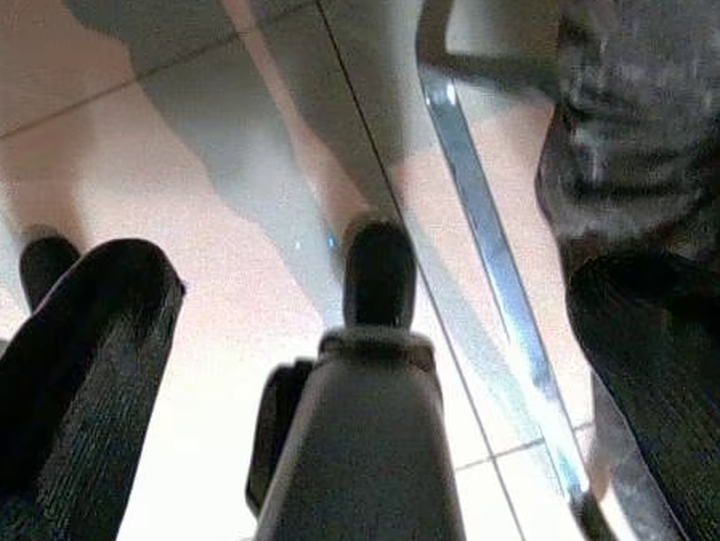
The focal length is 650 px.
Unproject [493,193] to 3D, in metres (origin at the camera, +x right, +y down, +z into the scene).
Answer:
(0.123, -0.072, 0.606)

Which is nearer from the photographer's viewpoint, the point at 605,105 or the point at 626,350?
the point at 626,350

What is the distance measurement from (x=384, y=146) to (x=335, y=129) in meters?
0.049

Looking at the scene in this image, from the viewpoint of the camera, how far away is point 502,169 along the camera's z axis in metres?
0.602

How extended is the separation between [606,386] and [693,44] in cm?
11.1

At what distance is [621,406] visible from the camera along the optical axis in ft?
0.316

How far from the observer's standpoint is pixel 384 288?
1.973 feet

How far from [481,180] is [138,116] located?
334 mm

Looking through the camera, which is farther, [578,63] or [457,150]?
[457,150]

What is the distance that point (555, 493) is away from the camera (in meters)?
0.668

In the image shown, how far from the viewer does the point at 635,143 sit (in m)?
0.212

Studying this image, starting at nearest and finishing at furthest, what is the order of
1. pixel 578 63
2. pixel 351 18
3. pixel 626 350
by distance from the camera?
pixel 626 350, pixel 578 63, pixel 351 18

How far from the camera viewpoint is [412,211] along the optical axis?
62.2cm

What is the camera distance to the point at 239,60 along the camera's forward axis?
1.967ft

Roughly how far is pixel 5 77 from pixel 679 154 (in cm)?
61.9

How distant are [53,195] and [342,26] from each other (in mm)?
329

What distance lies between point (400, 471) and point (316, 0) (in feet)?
1.638

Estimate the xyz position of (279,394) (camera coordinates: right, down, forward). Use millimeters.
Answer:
(-36, 54, 289)

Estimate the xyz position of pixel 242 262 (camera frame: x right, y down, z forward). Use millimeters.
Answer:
(-116, -9, 638)

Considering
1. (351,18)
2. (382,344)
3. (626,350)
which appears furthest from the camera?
(351,18)

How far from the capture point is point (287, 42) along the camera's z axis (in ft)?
1.954

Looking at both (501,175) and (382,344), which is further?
(501,175)

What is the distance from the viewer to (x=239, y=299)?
25.44 inches
